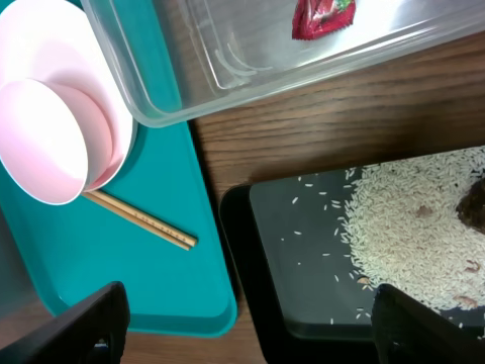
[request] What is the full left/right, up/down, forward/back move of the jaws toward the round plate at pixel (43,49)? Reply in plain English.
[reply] Estimate: 0.204 meters to the left, 0.056 meters up and 0.271 meters forward.
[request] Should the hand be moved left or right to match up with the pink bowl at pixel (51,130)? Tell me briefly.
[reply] I'm going with left.
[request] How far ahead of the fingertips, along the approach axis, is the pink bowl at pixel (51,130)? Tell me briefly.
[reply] Around 0.267 meters forward.
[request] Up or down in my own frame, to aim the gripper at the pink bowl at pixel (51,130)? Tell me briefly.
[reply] The gripper should go down.
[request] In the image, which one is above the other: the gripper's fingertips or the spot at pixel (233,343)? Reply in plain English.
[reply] The gripper's fingertips appear above the spot at pixel (233,343) in the image.
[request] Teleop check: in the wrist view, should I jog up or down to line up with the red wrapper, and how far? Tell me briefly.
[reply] The red wrapper is 0.081 meters up.
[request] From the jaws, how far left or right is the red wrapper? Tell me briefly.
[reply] 0.048 meters to the right.
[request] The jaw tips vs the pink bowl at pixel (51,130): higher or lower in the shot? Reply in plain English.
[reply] The jaw tips are lower in the shot.
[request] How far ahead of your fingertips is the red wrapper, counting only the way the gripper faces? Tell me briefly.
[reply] 0.173 meters from the fingertips.
